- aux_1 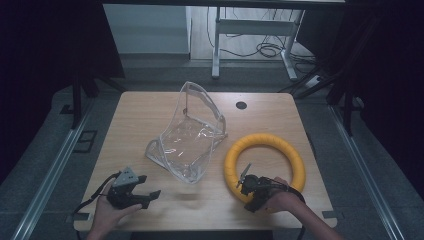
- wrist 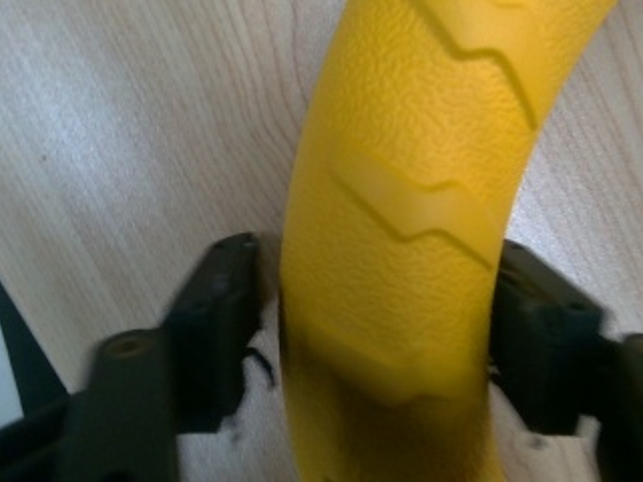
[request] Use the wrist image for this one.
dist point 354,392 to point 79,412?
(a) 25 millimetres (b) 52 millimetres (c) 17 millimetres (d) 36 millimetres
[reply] d
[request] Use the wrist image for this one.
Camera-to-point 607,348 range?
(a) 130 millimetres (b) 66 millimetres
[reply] b
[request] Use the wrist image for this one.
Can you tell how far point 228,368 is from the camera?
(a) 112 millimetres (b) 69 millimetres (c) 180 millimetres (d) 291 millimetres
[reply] b
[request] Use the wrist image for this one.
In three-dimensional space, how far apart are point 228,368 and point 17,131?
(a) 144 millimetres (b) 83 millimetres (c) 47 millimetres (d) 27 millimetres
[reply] b
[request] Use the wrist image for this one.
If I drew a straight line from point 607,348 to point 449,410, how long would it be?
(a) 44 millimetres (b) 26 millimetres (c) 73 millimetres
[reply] b
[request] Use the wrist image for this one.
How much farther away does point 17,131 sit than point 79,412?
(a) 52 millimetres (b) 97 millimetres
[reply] a
